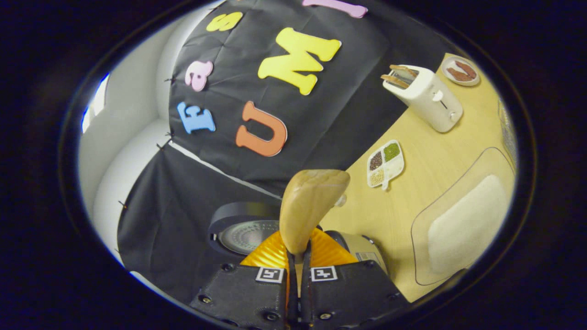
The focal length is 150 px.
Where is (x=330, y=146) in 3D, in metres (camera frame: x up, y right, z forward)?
(0.127, 0.188, 0.732)

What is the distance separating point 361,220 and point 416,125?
0.430 m

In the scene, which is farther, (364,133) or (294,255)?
(364,133)

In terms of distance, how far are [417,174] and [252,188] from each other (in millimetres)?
965

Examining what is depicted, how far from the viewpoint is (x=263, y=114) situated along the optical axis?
697mm

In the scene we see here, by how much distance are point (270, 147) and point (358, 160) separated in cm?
47.3

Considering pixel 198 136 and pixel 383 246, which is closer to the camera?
pixel 383 246

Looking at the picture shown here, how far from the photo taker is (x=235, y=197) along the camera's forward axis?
3.134ft

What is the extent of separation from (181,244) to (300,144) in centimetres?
112.4

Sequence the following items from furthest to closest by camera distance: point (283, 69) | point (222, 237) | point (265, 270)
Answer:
point (283, 69)
point (222, 237)
point (265, 270)

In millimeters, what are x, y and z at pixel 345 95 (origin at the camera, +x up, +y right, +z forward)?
(361, 225, 544)

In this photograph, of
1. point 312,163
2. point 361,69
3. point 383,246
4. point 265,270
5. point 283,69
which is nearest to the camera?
point 265,270

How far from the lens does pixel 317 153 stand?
0.775 meters

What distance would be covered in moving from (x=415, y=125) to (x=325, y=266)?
554 mm

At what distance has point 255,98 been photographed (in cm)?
64.8

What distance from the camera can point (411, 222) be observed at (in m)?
0.255

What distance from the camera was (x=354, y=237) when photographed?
0.923 feet

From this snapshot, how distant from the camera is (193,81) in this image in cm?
59.8

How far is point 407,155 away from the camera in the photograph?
0.374 meters

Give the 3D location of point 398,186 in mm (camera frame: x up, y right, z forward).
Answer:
(-61, 318, 365)

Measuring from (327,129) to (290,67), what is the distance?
0.378 metres

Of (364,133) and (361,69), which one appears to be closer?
(361,69)

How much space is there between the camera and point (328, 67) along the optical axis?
1.559 ft
